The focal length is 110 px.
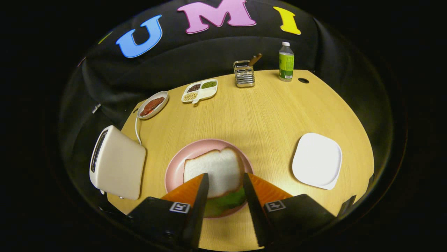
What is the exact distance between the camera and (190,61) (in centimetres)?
49.8

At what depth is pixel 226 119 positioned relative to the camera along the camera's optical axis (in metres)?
0.340

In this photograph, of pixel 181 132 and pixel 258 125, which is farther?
pixel 181 132

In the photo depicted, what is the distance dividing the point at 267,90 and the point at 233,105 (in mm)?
157

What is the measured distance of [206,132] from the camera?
12.66 inches

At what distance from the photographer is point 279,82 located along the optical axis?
16.29 inches

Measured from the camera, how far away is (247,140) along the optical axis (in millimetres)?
281

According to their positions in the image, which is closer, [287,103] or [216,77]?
[287,103]

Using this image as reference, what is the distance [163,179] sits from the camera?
244 mm

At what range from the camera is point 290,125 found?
278 mm

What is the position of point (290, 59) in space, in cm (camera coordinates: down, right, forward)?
(-32.1, 24.8, 30.8)

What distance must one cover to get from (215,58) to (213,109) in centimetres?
38.0

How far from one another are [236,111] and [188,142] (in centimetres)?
18.4

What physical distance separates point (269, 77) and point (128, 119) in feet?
2.874

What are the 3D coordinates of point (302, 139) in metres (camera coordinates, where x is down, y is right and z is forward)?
(0.023, 0.183, 0.230)

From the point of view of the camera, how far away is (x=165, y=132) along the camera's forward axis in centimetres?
36.2

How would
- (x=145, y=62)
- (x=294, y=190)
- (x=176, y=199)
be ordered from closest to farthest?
(x=176, y=199)
(x=294, y=190)
(x=145, y=62)
